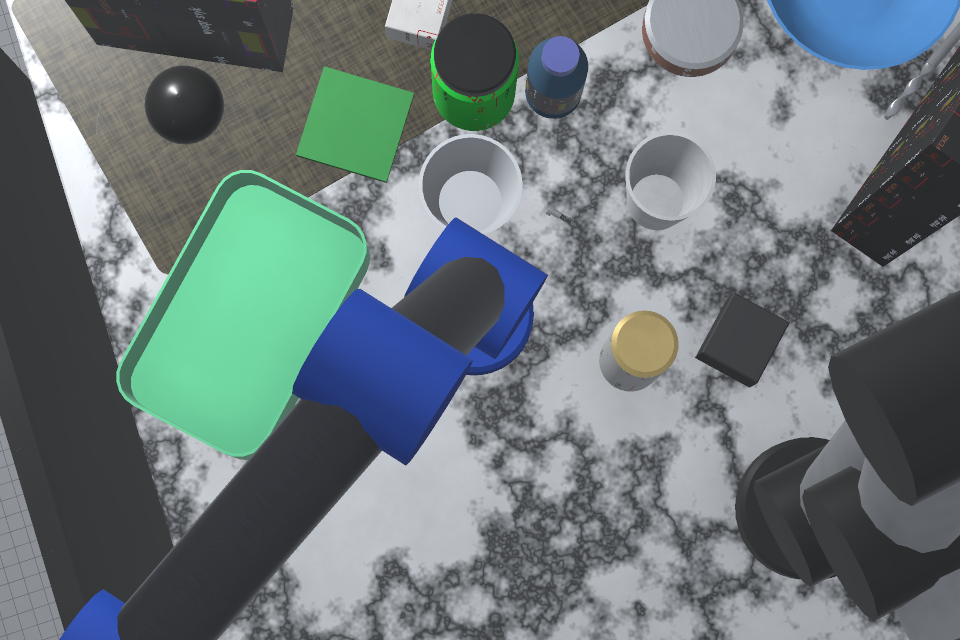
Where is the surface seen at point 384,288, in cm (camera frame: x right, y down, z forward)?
(-8.2, -2.7, 155.6)

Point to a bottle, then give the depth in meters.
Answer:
(556, 77), 1.477 meters

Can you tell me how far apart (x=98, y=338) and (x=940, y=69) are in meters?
0.847

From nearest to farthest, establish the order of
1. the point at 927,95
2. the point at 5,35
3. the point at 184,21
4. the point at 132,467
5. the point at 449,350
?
the point at 449,350, the point at 184,21, the point at 927,95, the point at 132,467, the point at 5,35

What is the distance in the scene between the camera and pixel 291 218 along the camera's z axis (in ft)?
5.110

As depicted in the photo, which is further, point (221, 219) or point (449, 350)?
point (221, 219)

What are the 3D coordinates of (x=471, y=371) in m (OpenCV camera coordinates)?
(-0.007, 0.043, 1.516)

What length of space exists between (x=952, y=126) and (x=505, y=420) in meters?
0.484

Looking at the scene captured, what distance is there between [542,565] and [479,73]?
41.5 cm

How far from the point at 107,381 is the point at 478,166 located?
0.466m

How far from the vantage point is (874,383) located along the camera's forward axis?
939 mm

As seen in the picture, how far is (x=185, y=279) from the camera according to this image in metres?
1.550

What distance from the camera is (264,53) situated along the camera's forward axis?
4.992 ft

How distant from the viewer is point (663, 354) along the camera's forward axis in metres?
1.417

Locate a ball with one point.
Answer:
(184, 104)

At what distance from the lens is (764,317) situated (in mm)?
1511

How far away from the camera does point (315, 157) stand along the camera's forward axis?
1561mm

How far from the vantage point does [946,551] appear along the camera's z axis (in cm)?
108.7

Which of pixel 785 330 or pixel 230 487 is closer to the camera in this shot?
pixel 230 487
